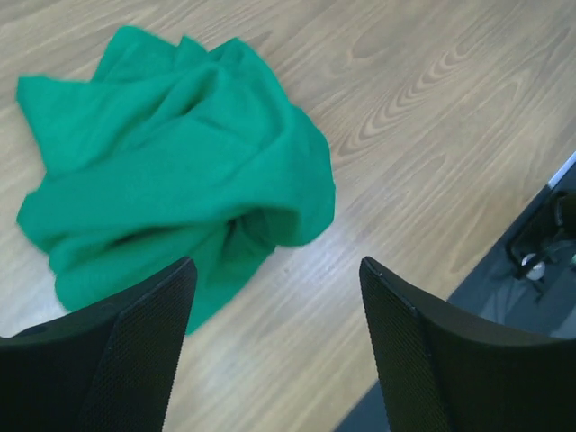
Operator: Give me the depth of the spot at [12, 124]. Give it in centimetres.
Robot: Approximately 27.0 centimetres.
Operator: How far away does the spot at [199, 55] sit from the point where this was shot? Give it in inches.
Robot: Approximately 10.8 inches.
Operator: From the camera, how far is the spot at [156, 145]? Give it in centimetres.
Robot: Approximately 18.2 centimetres.
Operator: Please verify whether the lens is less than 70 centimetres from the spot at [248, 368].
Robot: Yep.
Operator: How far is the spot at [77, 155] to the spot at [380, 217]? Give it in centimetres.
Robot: Approximately 26.5 centimetres.
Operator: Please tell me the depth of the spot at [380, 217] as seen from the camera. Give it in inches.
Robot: Approximately 13.9 inches.
